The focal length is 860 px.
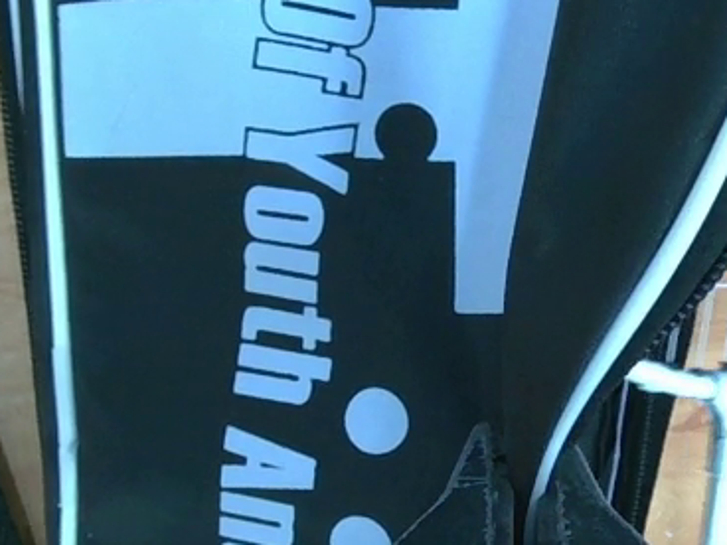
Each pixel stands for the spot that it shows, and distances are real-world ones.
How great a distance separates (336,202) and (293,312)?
2.5cm

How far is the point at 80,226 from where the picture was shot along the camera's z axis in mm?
193

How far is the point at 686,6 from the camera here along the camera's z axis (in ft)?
0.384

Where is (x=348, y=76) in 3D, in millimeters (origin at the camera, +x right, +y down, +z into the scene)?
(-2, -41, 186)

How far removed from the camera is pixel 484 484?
0.111 m

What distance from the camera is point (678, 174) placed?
0.114 metres

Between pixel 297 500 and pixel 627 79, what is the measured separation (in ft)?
0.370

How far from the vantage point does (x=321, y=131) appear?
187 millimetres

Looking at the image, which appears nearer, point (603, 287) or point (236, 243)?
point (603, 287)

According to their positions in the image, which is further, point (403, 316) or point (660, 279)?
point (403, 316)

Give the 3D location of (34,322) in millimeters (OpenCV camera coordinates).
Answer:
(-68, 11, 196)

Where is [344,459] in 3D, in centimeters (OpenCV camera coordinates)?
(-0.4, 4.0, 18.3)

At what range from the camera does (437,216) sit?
0.181 m

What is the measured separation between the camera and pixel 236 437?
0.188 m

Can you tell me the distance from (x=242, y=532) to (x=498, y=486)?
0.306 ft

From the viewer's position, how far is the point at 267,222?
18.8 centimetres

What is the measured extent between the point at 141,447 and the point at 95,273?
0.038 meters

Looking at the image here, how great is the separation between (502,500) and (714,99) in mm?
62

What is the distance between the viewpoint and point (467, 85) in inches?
7.10

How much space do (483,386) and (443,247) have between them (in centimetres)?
3.0

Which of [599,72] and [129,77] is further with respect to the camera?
[129,77]
